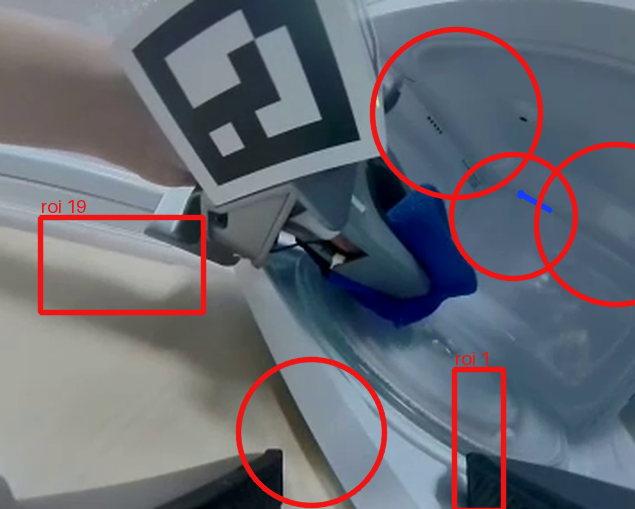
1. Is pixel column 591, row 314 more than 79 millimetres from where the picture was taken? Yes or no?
yes
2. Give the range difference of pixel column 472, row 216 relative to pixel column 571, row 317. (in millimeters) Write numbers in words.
one hundred twenty-two millimetres
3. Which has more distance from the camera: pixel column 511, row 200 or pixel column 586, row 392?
pixel column 511, row 200
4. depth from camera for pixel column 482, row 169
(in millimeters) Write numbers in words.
two hundred ninety-four millimetres
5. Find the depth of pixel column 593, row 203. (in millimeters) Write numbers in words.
one hundred eighty-two millimetres
